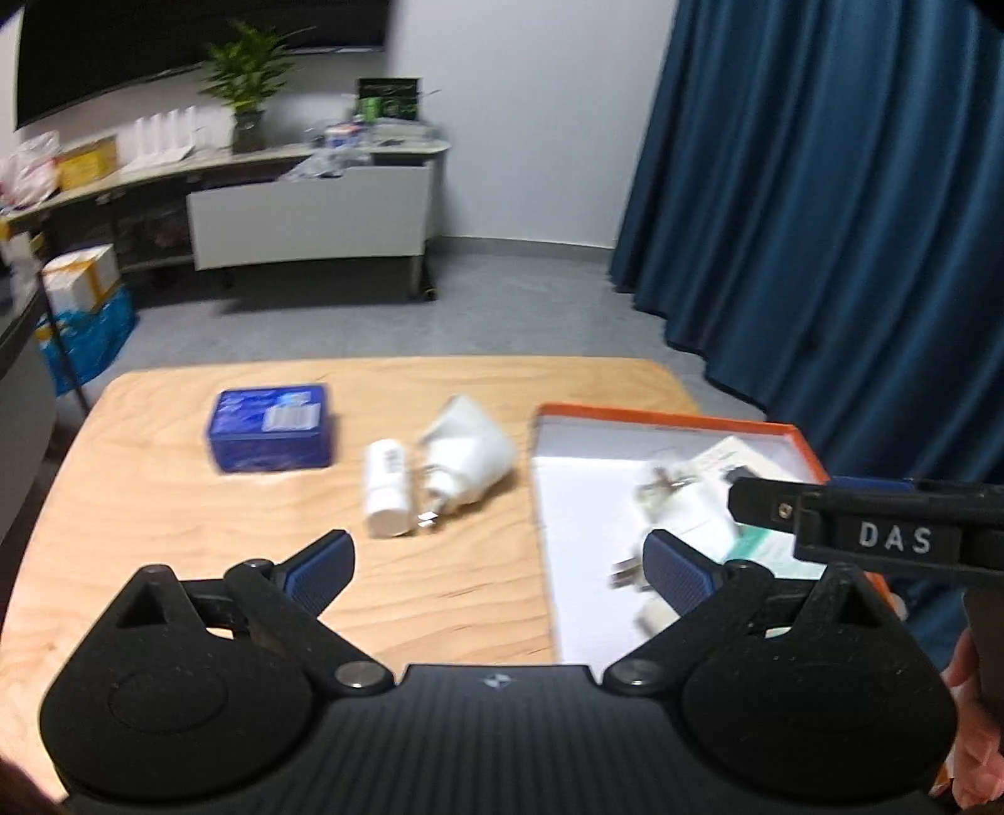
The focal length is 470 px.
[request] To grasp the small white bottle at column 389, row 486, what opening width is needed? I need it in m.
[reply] 0.029 m.
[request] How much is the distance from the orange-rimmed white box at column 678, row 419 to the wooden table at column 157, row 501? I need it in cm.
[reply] 36.8 cm.
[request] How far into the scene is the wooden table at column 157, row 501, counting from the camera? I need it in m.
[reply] 0.248 m.
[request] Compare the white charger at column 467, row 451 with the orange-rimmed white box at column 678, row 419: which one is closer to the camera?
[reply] The white charger.
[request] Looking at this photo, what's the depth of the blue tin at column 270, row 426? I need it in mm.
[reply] 276 mm.
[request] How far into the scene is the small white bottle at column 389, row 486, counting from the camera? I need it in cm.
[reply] 25.9 cm.
